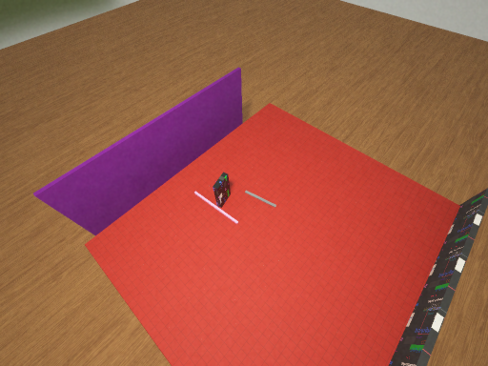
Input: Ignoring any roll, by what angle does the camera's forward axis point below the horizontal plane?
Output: 56 degrees
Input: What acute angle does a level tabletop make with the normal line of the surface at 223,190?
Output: 0 degrees
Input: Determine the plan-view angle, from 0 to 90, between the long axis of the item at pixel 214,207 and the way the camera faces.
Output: 51 degrees
